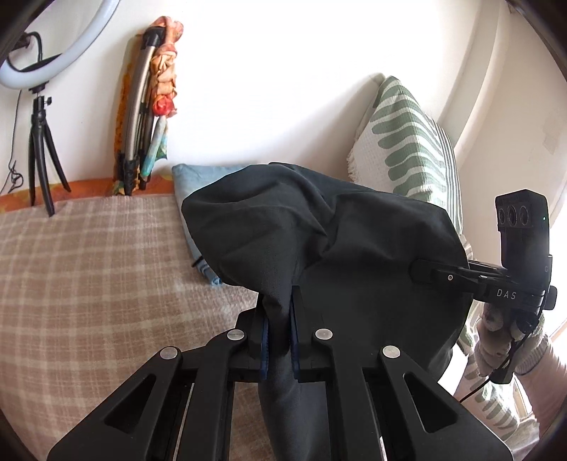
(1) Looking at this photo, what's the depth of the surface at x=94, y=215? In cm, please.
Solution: Approximately 25.8 centimeters
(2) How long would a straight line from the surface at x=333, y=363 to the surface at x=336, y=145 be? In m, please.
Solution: Approximately 0.624 meters
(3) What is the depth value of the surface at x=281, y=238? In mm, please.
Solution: Approximately 112 millimeters
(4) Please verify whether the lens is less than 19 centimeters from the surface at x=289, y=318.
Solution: Yes
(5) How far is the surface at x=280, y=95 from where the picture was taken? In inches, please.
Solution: Approximately 16.0 inches
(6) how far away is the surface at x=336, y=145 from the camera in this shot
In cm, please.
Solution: Approximately 58.5 centimeters
